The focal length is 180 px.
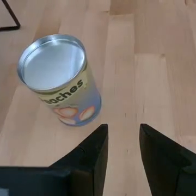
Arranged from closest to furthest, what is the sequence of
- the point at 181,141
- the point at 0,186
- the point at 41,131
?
1. the point at 0,186
2. the point at 181,141
3. the point at 41,131

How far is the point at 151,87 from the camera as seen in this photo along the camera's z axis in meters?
0.246

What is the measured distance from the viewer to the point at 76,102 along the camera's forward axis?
186 mm

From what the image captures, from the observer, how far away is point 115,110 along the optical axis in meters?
0.239

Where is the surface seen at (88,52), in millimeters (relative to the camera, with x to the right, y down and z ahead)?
(-16, -77, 299)

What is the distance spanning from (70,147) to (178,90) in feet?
0.538

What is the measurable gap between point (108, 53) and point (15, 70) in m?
0.159

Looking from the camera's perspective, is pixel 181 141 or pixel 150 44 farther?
pixel 150 44

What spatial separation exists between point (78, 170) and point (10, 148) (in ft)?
0.765

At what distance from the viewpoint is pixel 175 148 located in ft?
0.231

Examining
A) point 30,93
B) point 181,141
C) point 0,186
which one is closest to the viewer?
point 0,186

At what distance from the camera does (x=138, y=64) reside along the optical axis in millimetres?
270

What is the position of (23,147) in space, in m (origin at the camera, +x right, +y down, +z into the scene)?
(-0.098, 0.065, 0.236)

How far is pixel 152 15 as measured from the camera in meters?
0.318

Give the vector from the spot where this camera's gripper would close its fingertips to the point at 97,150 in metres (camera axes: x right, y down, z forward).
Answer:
(-0.016, 0.001, -0.039)

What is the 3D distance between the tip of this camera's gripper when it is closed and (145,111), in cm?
13.1

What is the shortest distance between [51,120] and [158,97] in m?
0.150

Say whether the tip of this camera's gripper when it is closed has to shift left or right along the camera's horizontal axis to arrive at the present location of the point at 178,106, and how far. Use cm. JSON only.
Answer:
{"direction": "right", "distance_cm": 9.1}

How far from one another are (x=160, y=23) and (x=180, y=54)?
0.077m

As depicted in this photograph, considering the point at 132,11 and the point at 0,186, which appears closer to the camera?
the point at 0,186

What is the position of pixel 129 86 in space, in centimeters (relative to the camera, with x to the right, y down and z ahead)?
(4.6, -1.7, 25.4)

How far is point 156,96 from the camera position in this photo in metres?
0.239

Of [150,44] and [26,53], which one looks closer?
[26,53]

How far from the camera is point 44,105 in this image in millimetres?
263

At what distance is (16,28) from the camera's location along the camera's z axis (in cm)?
36.4

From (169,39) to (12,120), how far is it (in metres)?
0.273

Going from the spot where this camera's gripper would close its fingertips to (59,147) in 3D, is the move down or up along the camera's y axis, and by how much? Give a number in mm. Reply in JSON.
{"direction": "down", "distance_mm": 44}
